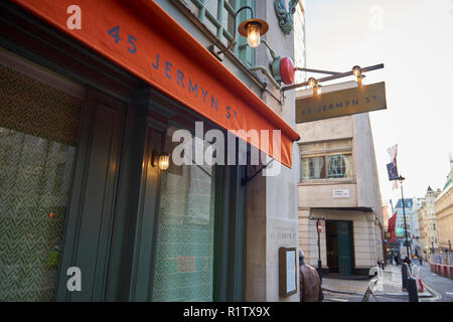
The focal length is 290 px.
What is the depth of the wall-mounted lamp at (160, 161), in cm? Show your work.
Edges: (151, 161), (170, 161)
Actual size ≈ 24.0 cm
Apparent size = 170 - 151 = 19 px
Depth = focal length * actual size / apparent size = 290 * 24.0 / 19 = 366.3 cm
